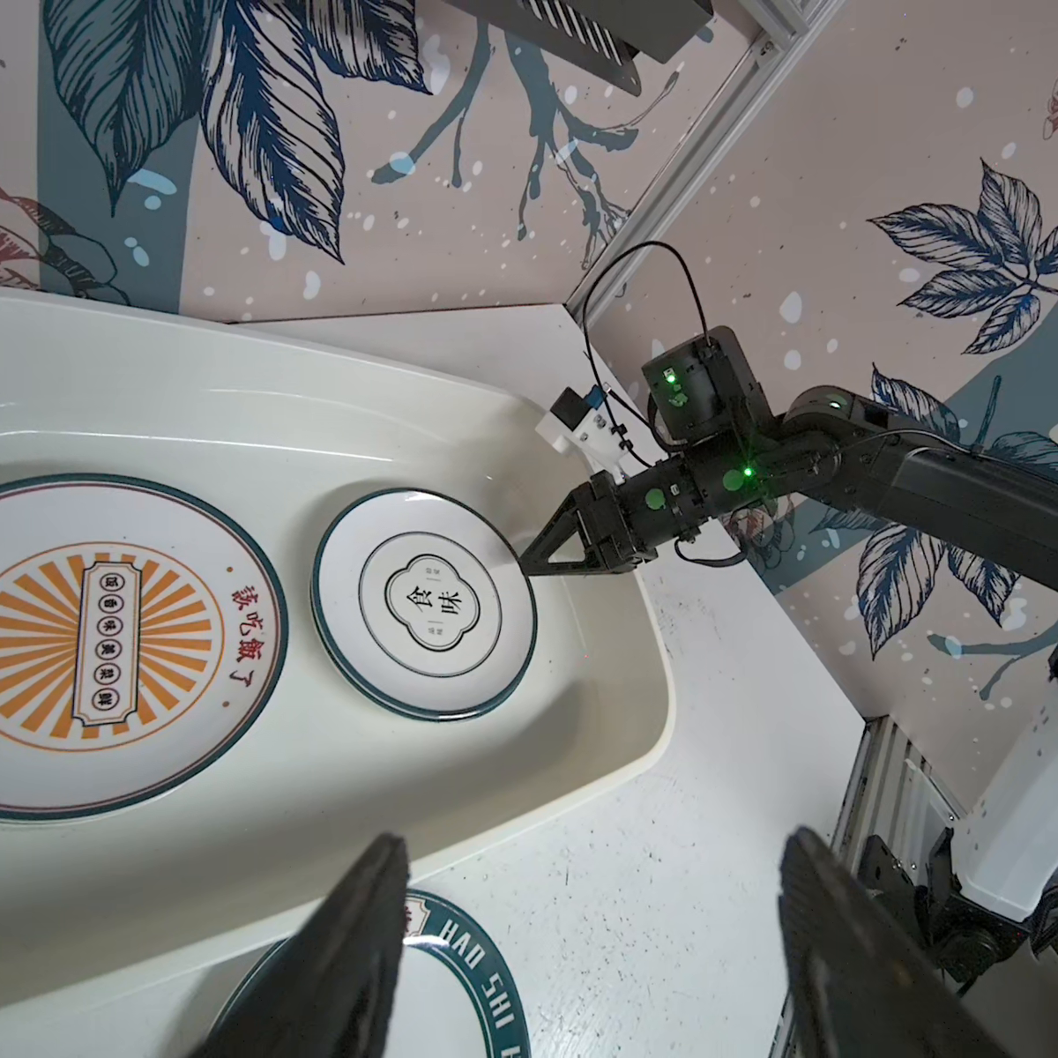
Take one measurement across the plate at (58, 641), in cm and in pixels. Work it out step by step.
Real size ≈ 17.3 cm
Edges: (55, 475), (55, 819)
Size in pixels = 819 - 475 = 344 px
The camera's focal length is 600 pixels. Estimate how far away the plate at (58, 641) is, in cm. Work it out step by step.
Depth = focal length * real size / size in pixels = 600 * 17.3 / 344 = 30.2 cm
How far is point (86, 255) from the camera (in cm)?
40.1
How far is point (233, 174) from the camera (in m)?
0.429
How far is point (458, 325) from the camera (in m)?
0.698
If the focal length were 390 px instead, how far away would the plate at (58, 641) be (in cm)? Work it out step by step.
Depth = focal length * real size / size in pixels = 390 * 17.3 / 344 = 19.6 cm
